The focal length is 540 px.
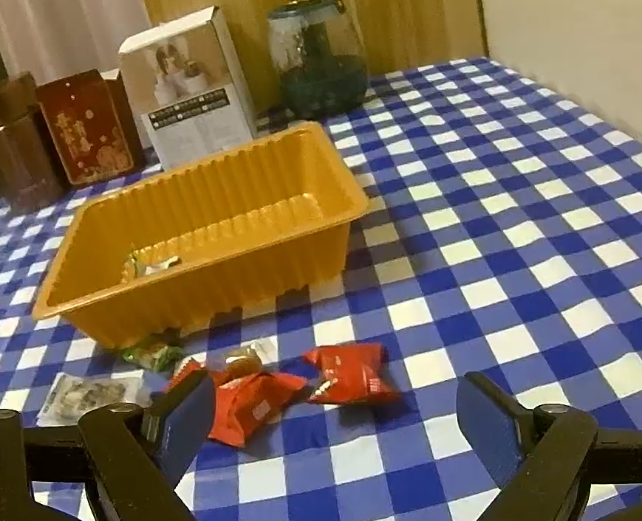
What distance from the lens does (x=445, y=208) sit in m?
0.49

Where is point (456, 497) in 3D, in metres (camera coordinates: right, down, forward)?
(0.068, 0.121, 0.257)

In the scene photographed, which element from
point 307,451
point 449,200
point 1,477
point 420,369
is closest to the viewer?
point 1,477

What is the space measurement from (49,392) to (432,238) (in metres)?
0.34

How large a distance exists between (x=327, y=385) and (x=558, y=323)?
0.16 metres

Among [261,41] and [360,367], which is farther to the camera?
[261,41]

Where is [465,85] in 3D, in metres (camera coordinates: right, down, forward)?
(0.206, -0.250, 0.744)

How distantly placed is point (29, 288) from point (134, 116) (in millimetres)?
372

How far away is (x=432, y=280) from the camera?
411 mm

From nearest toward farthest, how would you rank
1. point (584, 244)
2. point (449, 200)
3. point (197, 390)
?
point (197, 390)
point (584, 244)
point (449, 200)

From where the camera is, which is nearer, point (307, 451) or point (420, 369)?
point (307, 451)

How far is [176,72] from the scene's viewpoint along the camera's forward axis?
26.21 inches

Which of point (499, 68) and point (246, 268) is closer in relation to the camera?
point (246, 268)

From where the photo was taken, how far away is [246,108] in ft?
2.40

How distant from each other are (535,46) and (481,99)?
0.12 metres

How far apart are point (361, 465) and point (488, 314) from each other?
14.1 centimetres

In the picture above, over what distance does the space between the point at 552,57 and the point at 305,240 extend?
0.47 metres

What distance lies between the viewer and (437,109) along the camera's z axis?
689 millimetres

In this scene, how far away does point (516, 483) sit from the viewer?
69 mm

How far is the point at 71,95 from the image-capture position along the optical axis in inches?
27.18

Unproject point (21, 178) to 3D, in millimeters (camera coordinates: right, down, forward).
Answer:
(-441, -117, 721)

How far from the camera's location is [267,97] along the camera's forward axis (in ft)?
2.75

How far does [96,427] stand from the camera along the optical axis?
0.09 m
